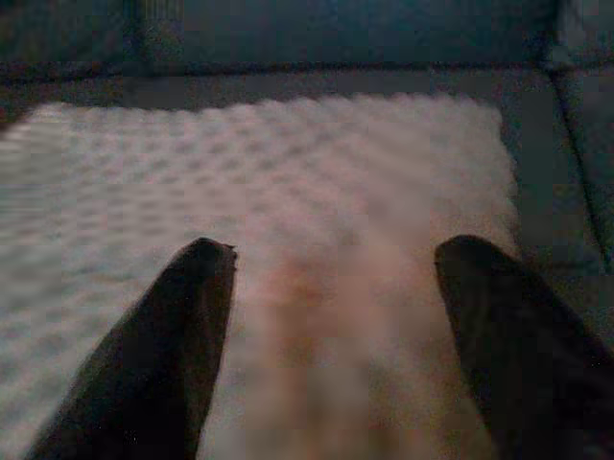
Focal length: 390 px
Operator: Looking at this photo, is the surface at x=559, y=316 farther from the camera than the surface at x=225, y=169?
Robot: No
Operator: For my depth test, please say which of the surface at x=266, y=29 and the surface at x=566, y=29 is the farther object.
Robot: The surface at x=266, y=29
Operator: Can you tell how much farther the camera is from the surface at x=588, y=30 than from the surface at x=184, y=279? Report lengths in inches.
Robot: 12.4 in
Operator: the depth at the surface at x=188, y=62? Report lengths in inches.
Robot: 21.0 in
